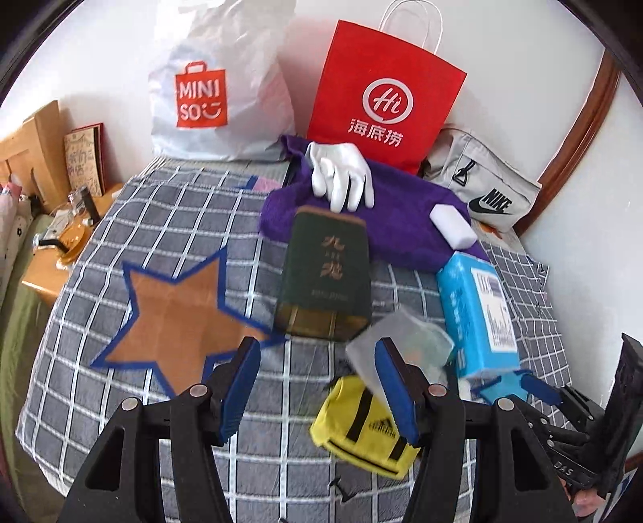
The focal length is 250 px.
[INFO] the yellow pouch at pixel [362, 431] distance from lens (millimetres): 168
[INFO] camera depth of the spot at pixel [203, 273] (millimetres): 246
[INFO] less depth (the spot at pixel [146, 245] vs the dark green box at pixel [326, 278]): dark green box at pixel [326, 278]
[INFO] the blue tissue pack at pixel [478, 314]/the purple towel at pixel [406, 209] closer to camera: blue tissue pack
